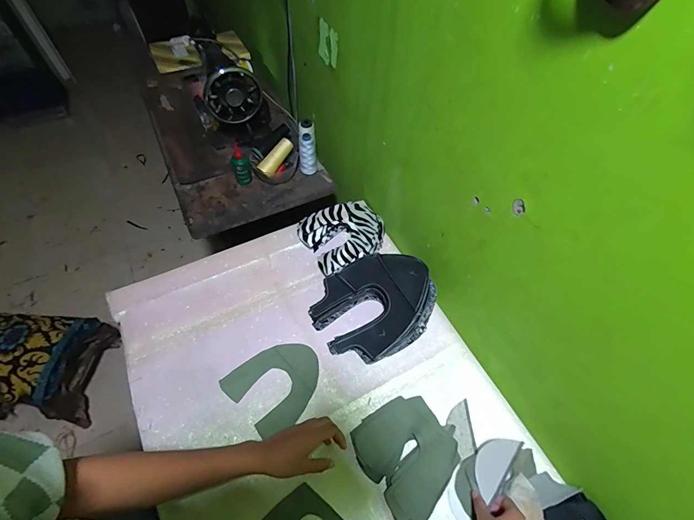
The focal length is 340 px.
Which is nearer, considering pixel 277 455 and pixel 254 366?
pixel 277 455

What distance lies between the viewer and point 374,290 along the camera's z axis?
2.297 ft

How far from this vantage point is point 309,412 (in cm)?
61.8

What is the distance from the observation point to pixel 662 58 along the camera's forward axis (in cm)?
26.7

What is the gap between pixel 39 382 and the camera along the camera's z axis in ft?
3.398

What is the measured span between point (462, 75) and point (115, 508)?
0.653m

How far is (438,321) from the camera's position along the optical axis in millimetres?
721

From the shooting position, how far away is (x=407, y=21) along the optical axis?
0.529 m

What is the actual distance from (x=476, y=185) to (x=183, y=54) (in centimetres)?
132.0

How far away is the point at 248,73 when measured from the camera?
0.856m

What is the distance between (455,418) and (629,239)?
0.418 m

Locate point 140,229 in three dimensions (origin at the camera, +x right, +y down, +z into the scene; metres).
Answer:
(-1.086, -0.161, 1.807)

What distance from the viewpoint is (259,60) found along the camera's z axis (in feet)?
4.404

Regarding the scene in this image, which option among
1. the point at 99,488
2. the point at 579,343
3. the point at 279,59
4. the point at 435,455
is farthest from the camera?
the point at 279,59

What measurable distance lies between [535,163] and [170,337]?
69.8 centimetres

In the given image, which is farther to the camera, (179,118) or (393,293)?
(179,118)

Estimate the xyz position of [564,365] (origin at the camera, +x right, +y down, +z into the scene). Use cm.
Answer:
(31.7, 15.3, 49.8)

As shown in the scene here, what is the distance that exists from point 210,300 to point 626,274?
0.700 meters

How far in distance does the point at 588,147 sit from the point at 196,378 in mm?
691

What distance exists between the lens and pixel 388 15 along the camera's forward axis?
56.1 centimetres

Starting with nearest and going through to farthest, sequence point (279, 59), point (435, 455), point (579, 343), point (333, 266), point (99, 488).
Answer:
point (99, 488) → point (579, 343) → point (435, 455) → point (333, 266) → point (279, 59)

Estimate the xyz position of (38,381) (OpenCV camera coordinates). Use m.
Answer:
(-0.930, 0.366, 1.035)
